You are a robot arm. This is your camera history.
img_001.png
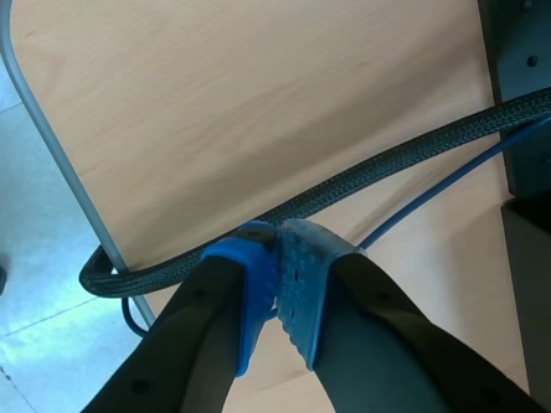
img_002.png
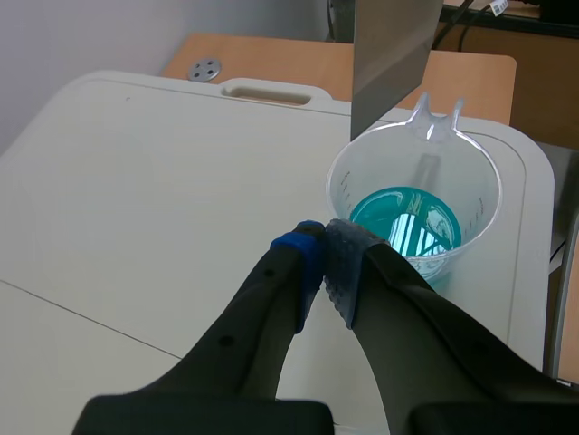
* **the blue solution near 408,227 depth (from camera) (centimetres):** 26.4
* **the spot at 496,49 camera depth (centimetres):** 72.9
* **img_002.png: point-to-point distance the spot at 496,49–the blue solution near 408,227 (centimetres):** 68.1
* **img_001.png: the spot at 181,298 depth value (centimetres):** 8.9
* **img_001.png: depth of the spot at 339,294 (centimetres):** 9.8
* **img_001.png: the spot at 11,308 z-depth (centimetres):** 101.4
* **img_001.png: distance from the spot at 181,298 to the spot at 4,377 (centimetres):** 122.0
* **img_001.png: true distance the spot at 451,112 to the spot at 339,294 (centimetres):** 22.7
